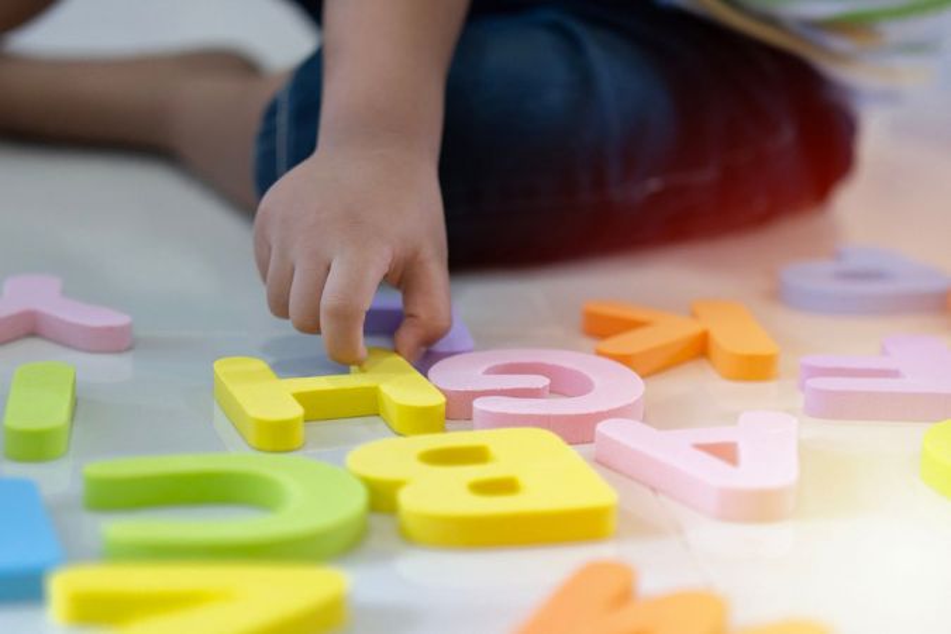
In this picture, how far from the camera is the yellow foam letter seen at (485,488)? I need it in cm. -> 68.8 centimeters.
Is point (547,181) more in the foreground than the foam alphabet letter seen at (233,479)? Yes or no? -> No.
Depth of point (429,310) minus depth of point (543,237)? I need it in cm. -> -19.5 centimeters.
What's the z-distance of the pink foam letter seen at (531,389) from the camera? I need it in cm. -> 76.5 centimeters.
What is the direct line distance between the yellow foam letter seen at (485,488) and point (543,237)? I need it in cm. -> 32.1 centimeters.
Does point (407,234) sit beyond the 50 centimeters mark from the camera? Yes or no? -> Yes.
